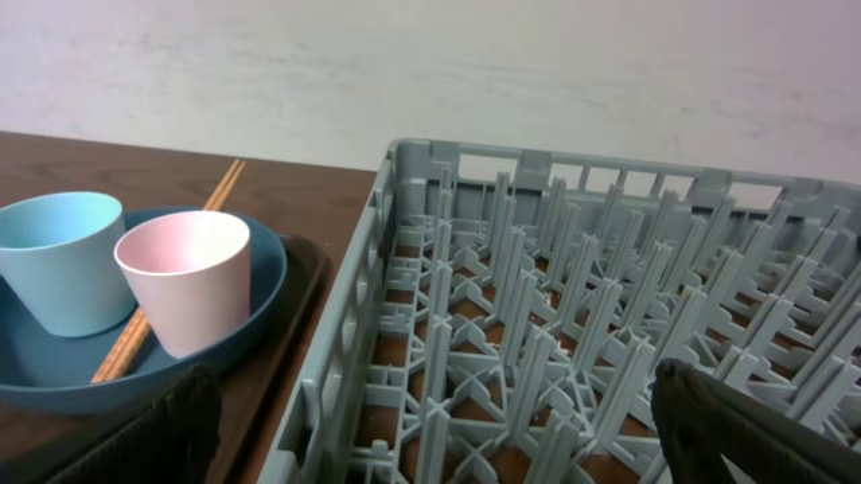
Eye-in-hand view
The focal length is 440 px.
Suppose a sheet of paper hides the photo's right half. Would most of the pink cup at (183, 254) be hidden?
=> no
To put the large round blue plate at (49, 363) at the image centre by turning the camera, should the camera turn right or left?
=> left
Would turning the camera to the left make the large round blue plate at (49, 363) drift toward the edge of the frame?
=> no
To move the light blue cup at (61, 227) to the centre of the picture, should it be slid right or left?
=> right
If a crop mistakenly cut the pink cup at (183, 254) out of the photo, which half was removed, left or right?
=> left
